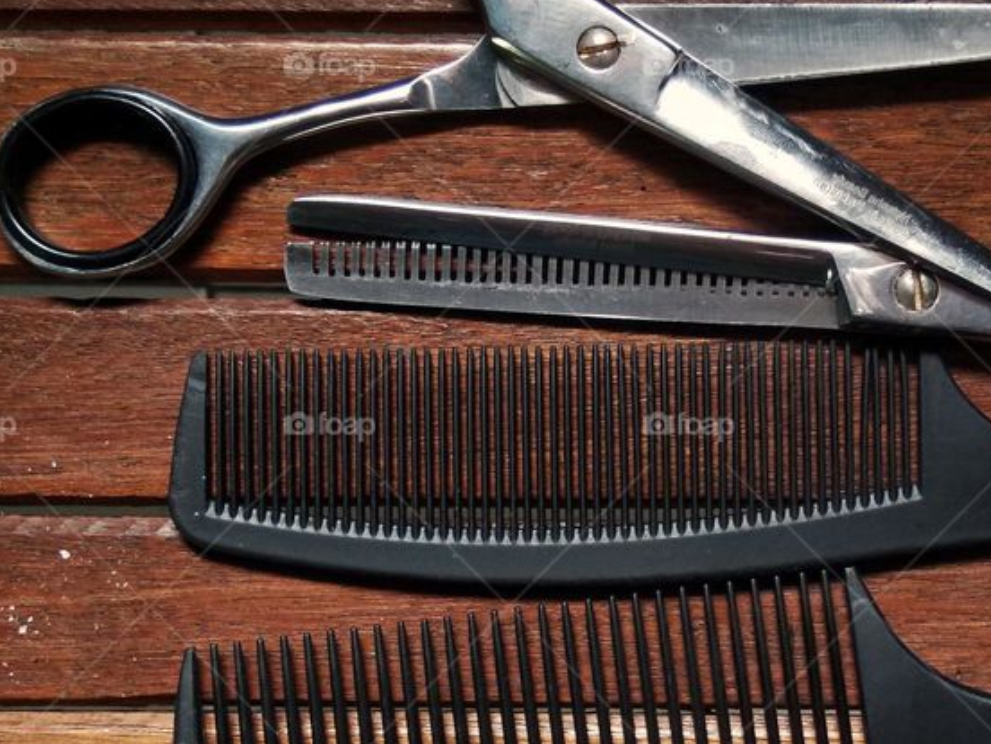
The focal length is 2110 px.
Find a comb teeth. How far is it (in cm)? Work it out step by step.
Position in the image: (561, 439)
Endpoints: (210, 444), (916, 434)
Apparent size = √((916 − 210)² + (444 − 434)²) = 706 px
Actual size ≈ 9.4 cm
Distance = focal length × actual size ÷ apparent size = 2110 × 9.4 ÷ 706 = 28.1 cm
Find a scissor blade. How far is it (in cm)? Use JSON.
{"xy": [613, 270], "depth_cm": 28.2}
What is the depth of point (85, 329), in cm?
28.7
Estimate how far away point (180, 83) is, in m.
0.290
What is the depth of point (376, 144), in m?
0.288
